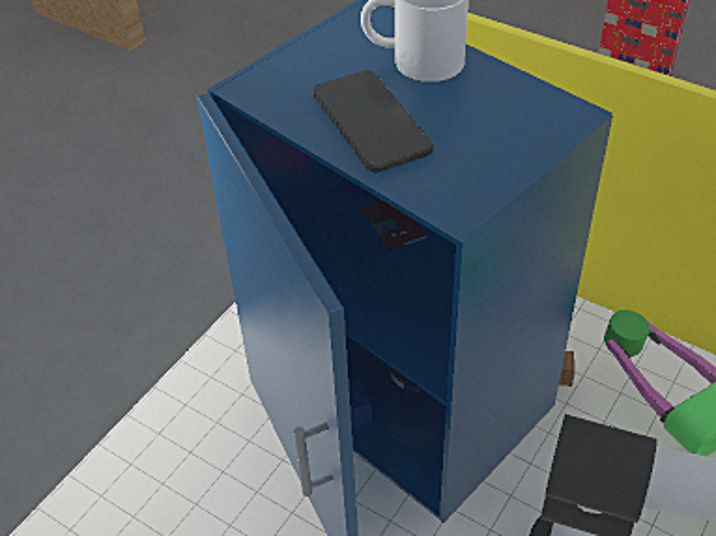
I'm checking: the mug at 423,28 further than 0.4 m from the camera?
Yes.
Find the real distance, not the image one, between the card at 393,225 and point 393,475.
Approx. 0.33 m.
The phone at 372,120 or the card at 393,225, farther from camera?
The card.
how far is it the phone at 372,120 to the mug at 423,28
Approx. 0.11 m.
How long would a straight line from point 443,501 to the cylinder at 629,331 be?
Approx. 0.33 m.
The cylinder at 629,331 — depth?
Approx. 1.26 m.
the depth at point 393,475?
Approx. 1.25 m.
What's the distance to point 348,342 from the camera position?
Approx. 1.41 m.
